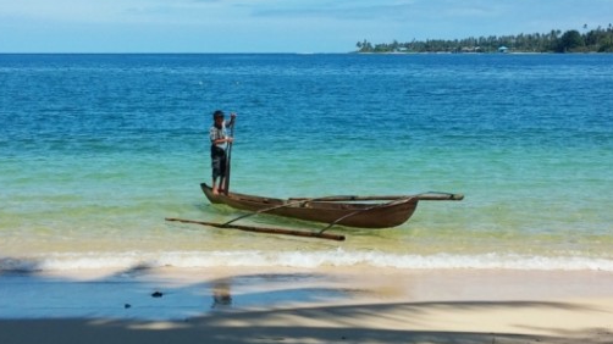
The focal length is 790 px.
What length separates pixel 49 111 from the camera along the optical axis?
3616 centimetres

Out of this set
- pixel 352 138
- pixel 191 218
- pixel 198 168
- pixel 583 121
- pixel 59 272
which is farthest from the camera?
pixel 583 121

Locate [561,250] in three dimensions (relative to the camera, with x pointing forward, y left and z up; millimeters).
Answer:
(10986, -3505, -1083)

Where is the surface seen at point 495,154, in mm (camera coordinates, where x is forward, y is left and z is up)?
(21497, -5097, 480)

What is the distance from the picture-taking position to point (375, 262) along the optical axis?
1043cm

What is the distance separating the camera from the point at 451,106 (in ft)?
135

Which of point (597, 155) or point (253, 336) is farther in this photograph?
point (597, 155)

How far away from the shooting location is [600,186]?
16.1 meters

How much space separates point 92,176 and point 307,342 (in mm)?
11897

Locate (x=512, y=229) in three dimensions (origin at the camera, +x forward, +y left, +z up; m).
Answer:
(12.26, -3.16, -0.89)

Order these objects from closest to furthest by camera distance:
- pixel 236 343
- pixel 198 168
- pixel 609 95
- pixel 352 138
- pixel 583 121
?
pixel 236 343 → pixel 198 168 → pixel 352 138 → pixel 583 121 → pixel 609 95

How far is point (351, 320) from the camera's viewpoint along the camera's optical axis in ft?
24.4

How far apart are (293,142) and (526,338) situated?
18711 mm

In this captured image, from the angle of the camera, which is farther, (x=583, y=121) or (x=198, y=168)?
(x=583, y=121)

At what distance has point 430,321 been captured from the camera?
7446 mm

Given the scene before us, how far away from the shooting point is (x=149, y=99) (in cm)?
4682

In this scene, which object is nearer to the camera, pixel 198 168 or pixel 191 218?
pixel 191 218

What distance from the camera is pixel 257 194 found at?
1594cm

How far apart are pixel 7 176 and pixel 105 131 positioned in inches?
399

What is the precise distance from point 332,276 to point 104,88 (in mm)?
51531

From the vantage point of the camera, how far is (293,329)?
6996mm

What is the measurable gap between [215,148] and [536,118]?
2172 cm

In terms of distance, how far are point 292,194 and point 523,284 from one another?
719 centimetres
